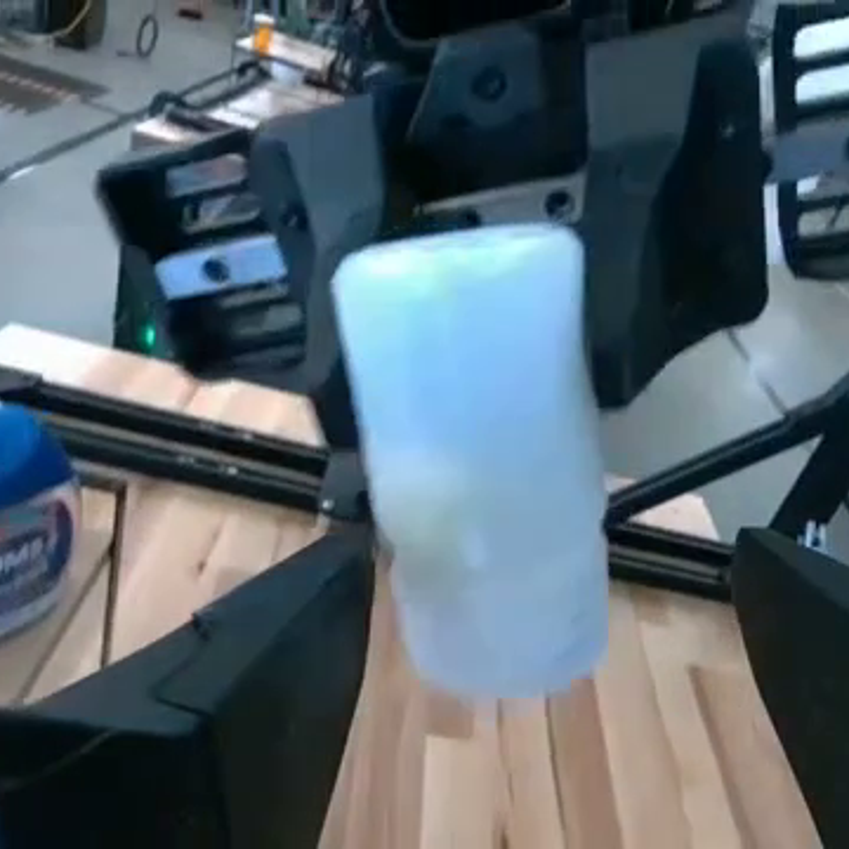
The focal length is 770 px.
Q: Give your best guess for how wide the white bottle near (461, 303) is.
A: approx. 3.3cm
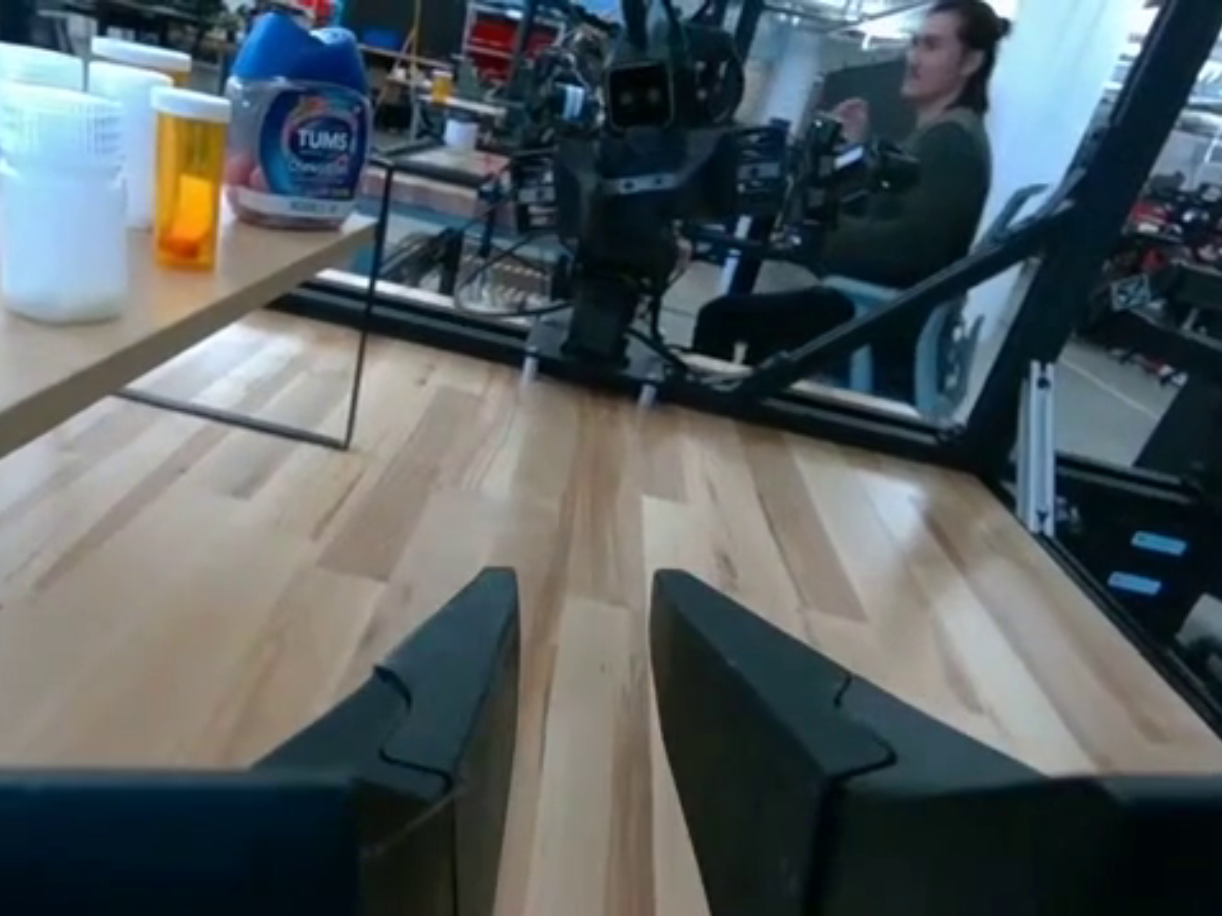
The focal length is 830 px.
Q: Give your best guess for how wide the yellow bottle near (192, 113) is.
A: approx. 2.2cm
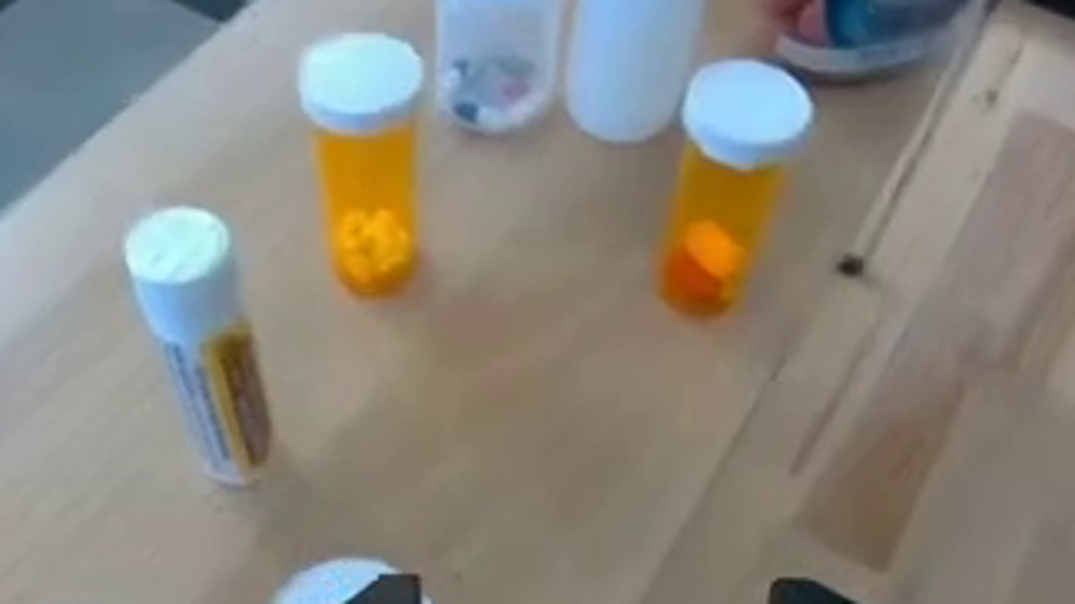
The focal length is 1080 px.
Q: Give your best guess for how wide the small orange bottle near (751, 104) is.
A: approx. 2.3cm
